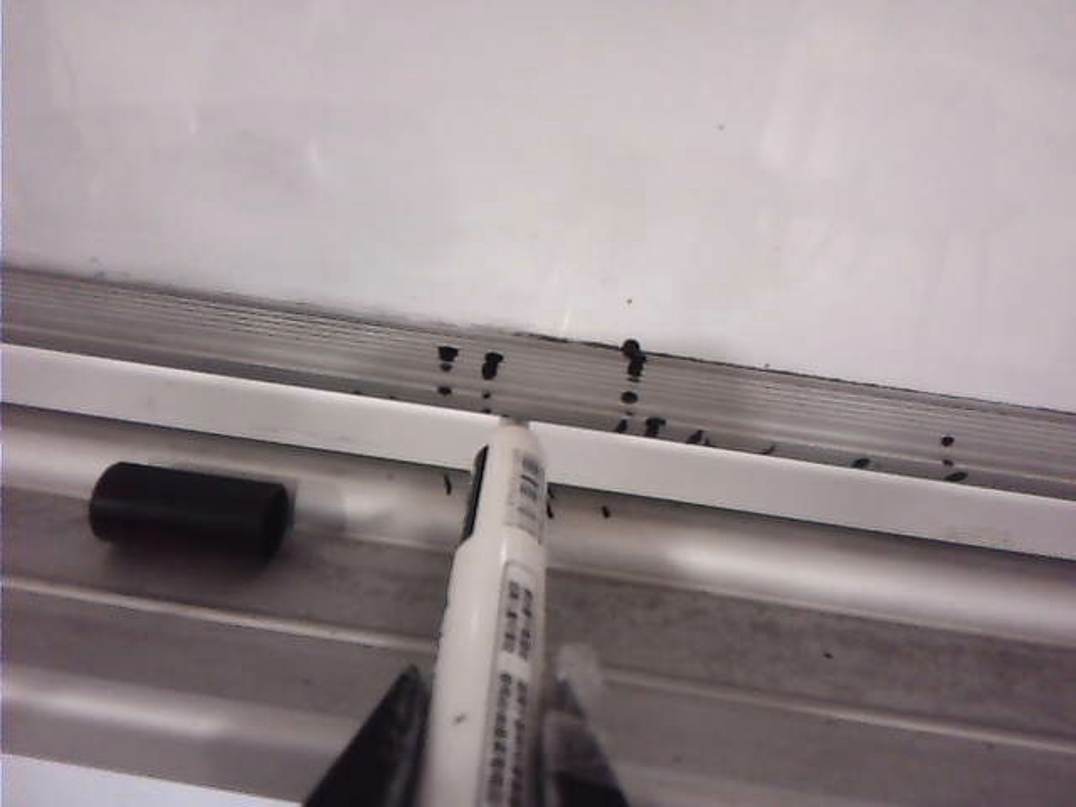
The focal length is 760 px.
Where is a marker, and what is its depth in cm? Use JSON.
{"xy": [479, 755], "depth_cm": 8.4}
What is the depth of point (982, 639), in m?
0.147
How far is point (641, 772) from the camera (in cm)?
11.6
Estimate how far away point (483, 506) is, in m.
0.127
